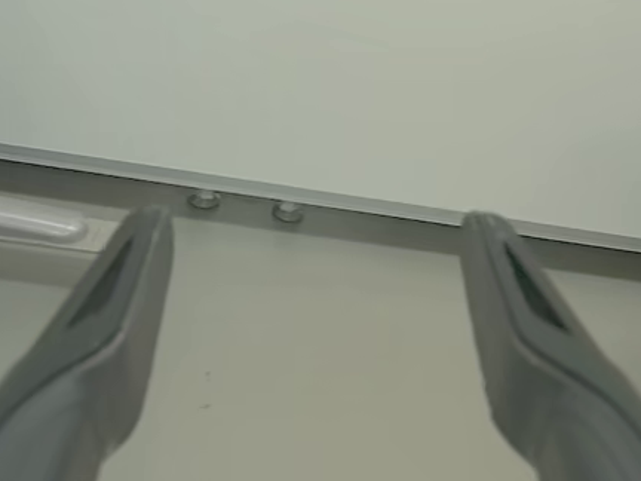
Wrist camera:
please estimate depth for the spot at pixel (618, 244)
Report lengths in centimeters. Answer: approx. 93.4 centimeters
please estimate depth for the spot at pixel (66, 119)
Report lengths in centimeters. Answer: approx. 81.5 centimeters
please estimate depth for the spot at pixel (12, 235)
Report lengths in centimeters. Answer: approx. 72.6 centimeters
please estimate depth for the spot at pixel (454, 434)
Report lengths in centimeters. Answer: approx. 73.7 centimeters
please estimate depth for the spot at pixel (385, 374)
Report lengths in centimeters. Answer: approx. 78.2 centimeters
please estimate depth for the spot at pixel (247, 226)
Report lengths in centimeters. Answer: approx. 94.9 centimeters
